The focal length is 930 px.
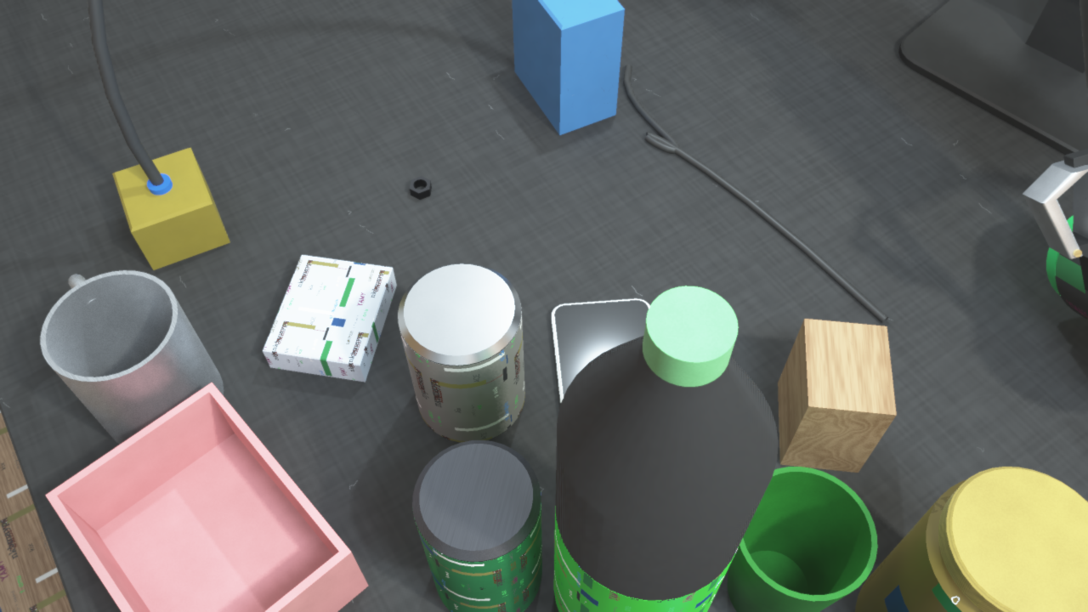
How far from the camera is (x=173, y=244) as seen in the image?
2.271 feet

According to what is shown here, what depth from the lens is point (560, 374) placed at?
25.32 inches

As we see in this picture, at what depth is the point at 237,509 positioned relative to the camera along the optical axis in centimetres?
59.3

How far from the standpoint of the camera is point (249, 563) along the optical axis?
0.573 m

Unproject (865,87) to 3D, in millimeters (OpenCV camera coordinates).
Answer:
(283, -192, 815)

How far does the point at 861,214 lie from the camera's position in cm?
73.4

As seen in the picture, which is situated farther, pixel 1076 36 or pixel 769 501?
pixel 1076 36

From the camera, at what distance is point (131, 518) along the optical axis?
590 mm

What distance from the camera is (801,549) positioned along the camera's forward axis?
55.9cm

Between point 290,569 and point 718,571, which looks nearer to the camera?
point 718,571

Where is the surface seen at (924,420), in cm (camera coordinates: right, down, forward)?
(25.9, 7.8, 63.1)

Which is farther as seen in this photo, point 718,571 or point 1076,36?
point 1076,36

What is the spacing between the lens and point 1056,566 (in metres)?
0.420

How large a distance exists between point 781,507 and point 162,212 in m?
0.474

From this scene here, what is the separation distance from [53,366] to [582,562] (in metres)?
0.342

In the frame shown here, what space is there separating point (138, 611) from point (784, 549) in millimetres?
378

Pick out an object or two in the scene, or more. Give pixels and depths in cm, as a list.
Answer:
- bin (204, 521): 58.9 cm

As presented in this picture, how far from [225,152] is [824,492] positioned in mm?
547
